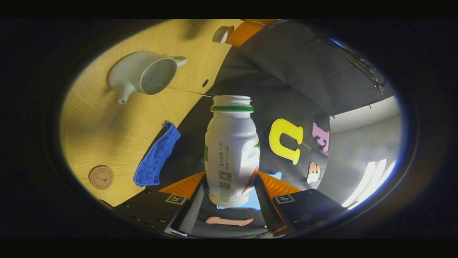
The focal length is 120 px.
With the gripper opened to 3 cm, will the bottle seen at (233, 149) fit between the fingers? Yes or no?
no
